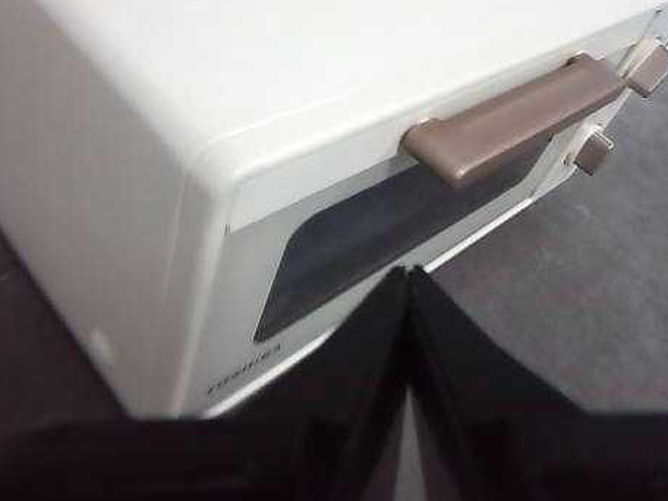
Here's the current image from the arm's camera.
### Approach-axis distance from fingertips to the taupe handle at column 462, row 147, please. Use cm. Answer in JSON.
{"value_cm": 11.9}

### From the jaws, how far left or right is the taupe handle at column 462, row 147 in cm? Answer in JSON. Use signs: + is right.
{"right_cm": 1.9}

